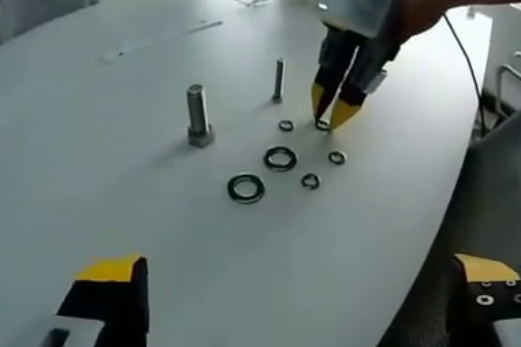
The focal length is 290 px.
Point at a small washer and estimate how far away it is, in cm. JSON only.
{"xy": [241, 178], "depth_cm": 27.8}
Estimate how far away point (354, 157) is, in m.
0.317
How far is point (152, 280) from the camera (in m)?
0.186
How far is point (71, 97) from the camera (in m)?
0.358
